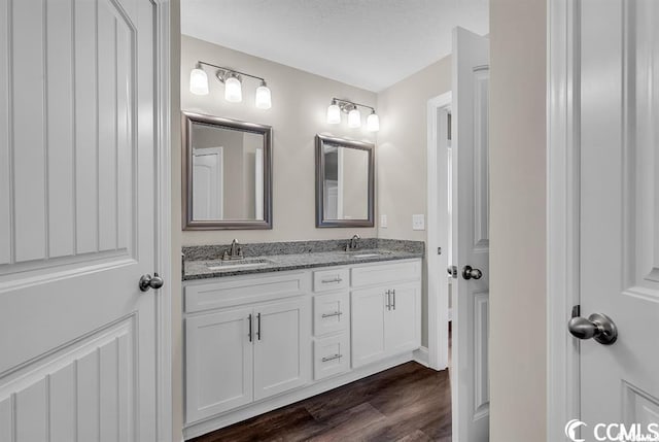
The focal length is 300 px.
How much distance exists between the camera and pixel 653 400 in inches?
22.5

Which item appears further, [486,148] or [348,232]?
[348,232]

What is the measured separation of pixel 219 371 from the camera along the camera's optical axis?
1628 millimetres

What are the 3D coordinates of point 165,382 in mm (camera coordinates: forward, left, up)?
(1197, 657, -647)

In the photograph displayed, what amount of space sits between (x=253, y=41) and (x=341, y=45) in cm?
63

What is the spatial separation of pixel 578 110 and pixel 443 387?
6.61 feet

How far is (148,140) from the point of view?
3.64 ft

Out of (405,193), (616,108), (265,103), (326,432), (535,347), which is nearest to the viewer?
(616,108)

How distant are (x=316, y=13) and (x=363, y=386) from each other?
97.9 inches

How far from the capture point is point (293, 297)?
188 cm

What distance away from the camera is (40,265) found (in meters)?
0.67

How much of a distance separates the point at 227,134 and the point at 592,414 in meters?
2.30

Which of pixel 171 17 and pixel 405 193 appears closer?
pixel 171 17

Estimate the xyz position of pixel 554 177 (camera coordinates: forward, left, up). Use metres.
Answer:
(0.74, -0.56, 0.11)

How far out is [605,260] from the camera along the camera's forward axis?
64 centimetres

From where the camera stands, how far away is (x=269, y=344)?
178cm

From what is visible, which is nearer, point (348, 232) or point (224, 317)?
point (224, 317)

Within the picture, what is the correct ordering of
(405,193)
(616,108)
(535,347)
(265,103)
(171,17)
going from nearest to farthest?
(616,108)
(535,347)
(171,17)
(265,103)
(405,193)

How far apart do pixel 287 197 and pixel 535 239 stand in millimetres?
1845

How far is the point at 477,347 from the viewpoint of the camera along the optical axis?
4.74 feet

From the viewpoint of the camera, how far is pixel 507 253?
0.99 m

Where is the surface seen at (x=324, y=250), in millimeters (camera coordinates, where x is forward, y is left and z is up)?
(2637, 41, -263)

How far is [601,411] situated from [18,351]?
124 cm
